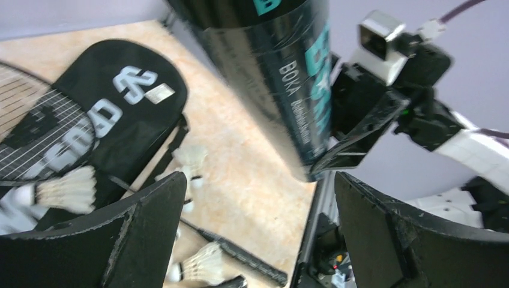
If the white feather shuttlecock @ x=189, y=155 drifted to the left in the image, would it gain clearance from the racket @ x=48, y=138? no
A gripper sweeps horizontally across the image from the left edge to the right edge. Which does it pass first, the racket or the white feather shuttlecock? the racket
